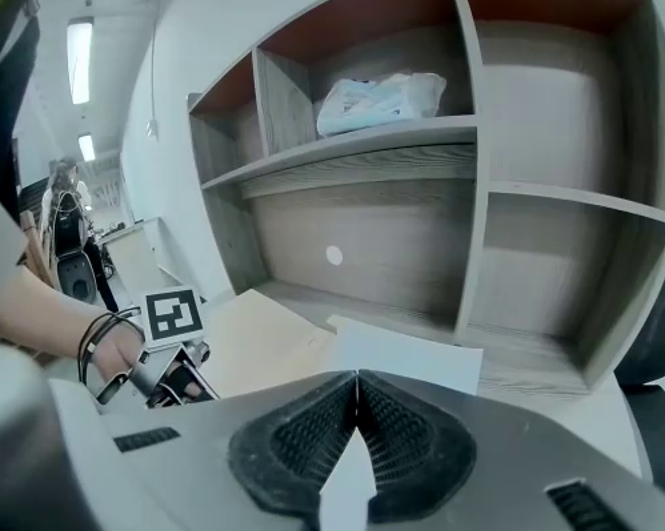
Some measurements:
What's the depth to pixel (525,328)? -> Close to 28.5 cm.
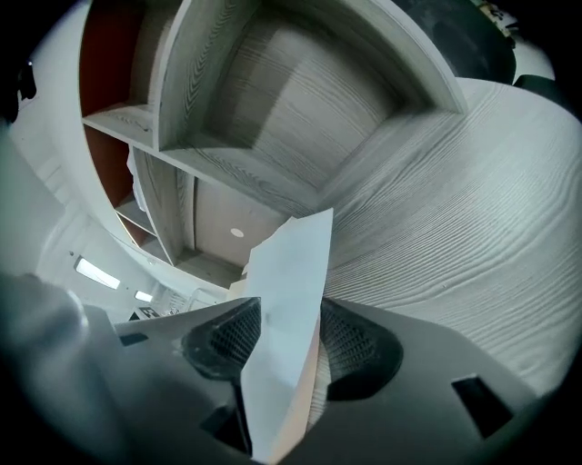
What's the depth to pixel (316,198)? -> Close to 27.7 cm.
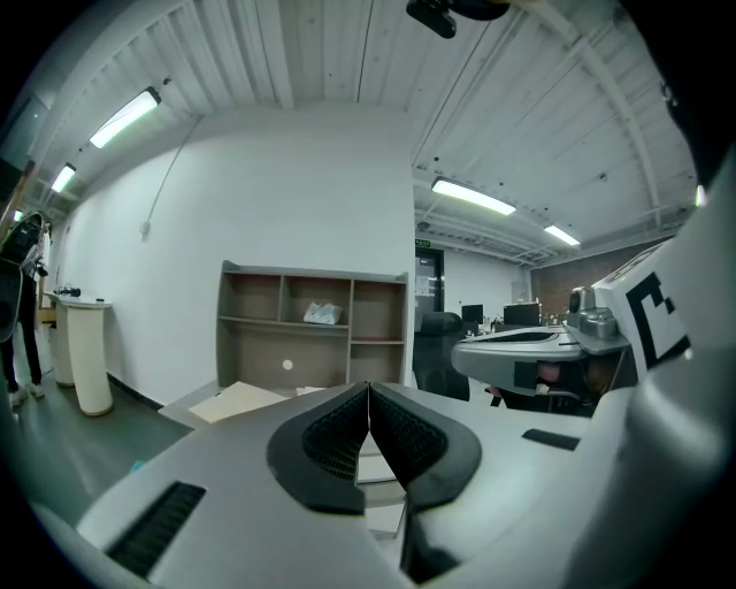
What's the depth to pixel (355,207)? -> Close to 93.3 cm.
